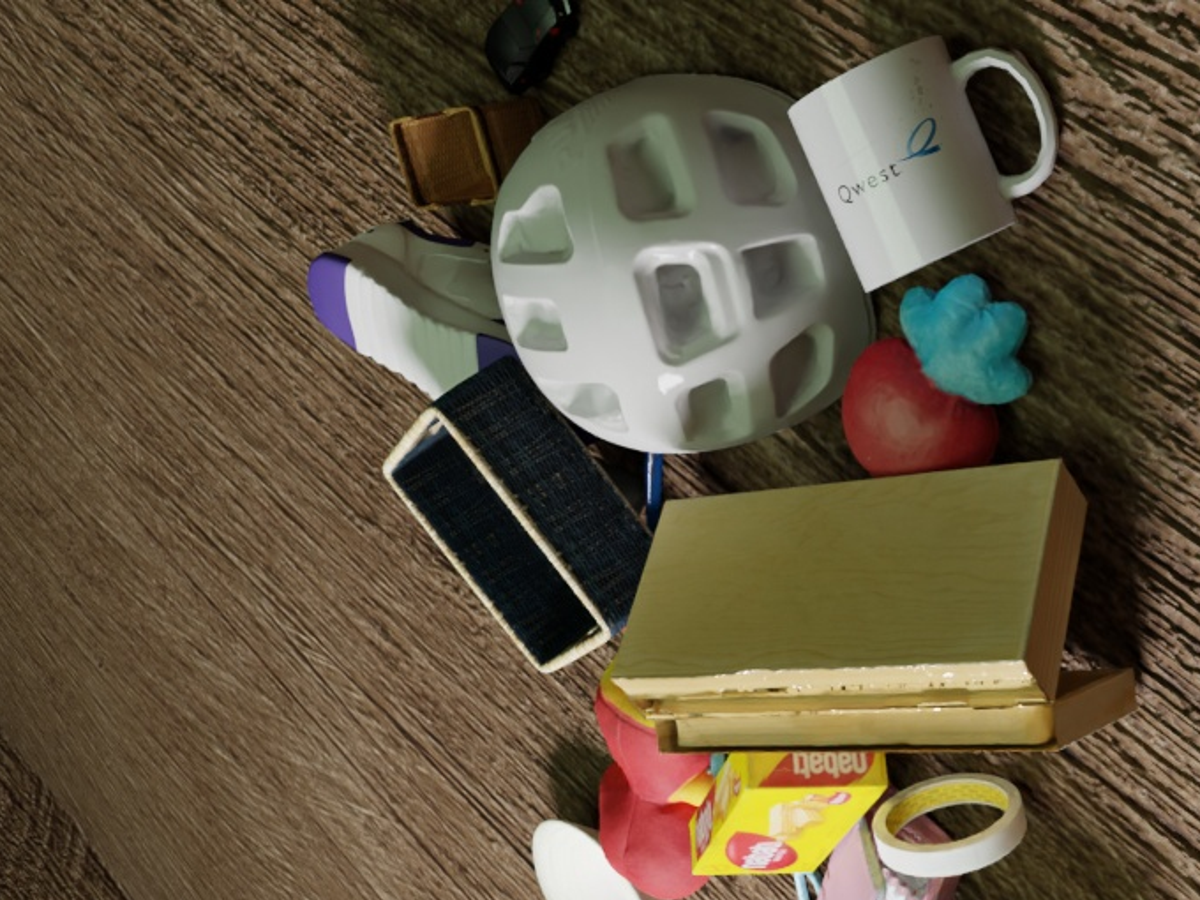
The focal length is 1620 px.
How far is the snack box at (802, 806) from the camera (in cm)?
109.8
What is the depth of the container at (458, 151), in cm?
110.2
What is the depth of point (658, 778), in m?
1.213
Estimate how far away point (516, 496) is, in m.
1.051
